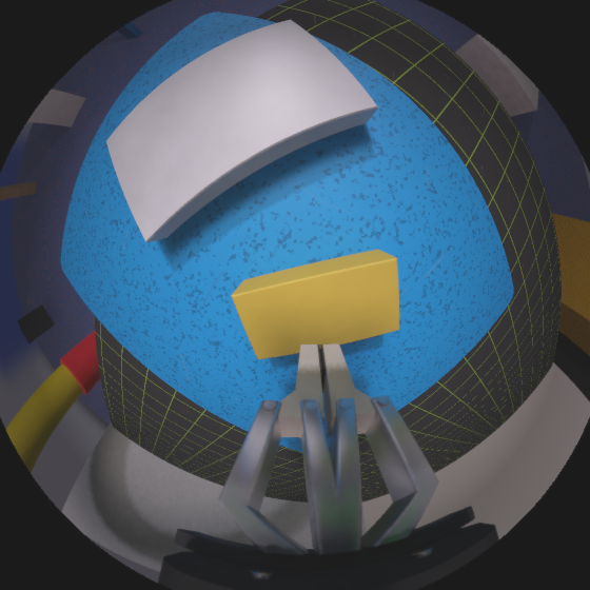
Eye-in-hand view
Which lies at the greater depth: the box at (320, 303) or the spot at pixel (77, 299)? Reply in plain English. Of the pair the box at (320, 303) and the spot at pixel (77, 299), the one farther out is the spot at pixel (77, 299).
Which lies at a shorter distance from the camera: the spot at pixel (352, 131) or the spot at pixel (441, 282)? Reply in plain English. Of the spot at pixel (352, 131) and the spot at pixel (441, 282), the lower depth value goes to the spot at pixel (352, 131).
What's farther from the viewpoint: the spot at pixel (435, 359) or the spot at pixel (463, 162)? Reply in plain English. Between the spot at pixel (435, 359) and the spot at pixel (463, 162), the greater distance from the camera belongs to the spot at pixel (435, 359).
